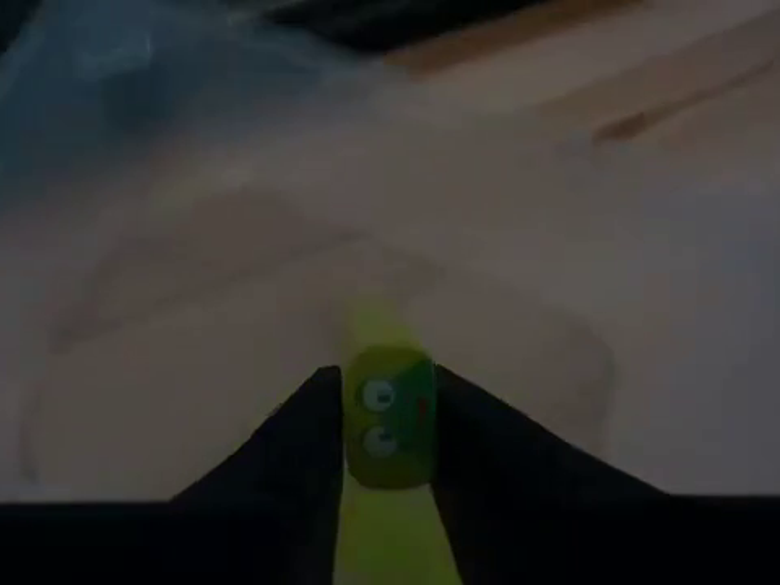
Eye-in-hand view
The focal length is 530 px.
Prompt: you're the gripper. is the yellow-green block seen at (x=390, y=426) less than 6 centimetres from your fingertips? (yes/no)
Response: yes

